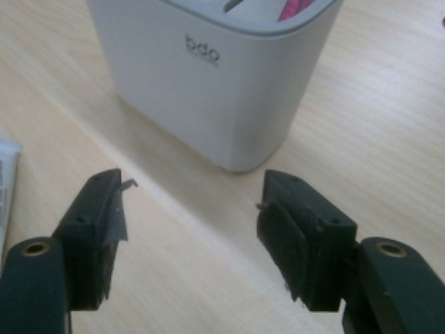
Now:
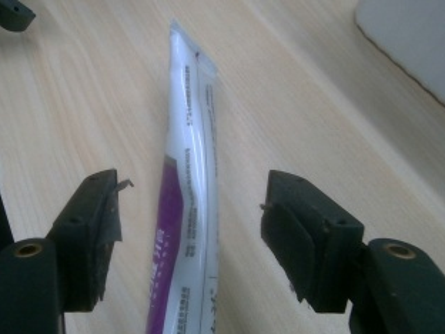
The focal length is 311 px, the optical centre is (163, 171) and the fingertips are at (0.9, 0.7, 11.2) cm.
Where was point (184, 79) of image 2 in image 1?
out of view
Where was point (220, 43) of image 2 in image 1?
[25, 127]
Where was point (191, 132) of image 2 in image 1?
out of view
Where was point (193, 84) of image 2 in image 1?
out of view
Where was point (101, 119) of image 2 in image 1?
out of view
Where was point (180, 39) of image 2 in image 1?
out of view
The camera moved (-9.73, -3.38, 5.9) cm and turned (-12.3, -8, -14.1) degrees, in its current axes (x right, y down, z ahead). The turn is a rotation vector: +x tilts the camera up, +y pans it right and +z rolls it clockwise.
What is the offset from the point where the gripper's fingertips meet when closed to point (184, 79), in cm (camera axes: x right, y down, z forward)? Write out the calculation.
Same point in image 1: out of view, so can't triangulate
Depth by eye ~ 14.6 cm
Right of the camera = (x - centre x) * depth / focal length = (184 - 163) * 14.6 / 311 = 1.0 cm
Down from the camera = (y - centre y) * depth / focal length = (79 - 171) * 14.6 / 311 = -4.3 cm
From the fingertips = (right, down, depth) - fingertips = (1.0, -4.3, 14.6) - (0.9, 0.7, 11.2) = (0.1, -5.0, 3.4) cm
Between the fingers? no
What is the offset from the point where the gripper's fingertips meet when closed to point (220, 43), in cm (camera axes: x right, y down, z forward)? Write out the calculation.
Same point in image 1: (25, 127)
Lens distortion: small
With the camera's turn undone = (25, 127) rotated by (12.3, 8, 14.1) degrees = (90, 32)
Disparity in x = 90 - 220 = -130 px
Pixels from centre = 90 - 163 = -73 px
Depth = (focal length * move right - pixels from centre * move ahead) / disparity = (311 * (-9.73) - (-73) * 5.9) / (-130) = (-3026.03 - (-430.7)) / (-130) = -2595.33 / (-130) = 20.0 cm
Right of the camera = (x - centre x) * depth / focal length = (220 - 163) * 20.0 / 311 = 3.7 cm
Down from the camera = (y - centre y) * depth / focal length = (43 - 171) * 20.0 / 311 = -8.2 cm
From the fingertips = (right, down, depth) - fingertips = (3.7, -8.2, 20.0) - (0.9, 0.7, 11.2) = (2.8, -8.9, 8.8) cm
Between the fingers? no
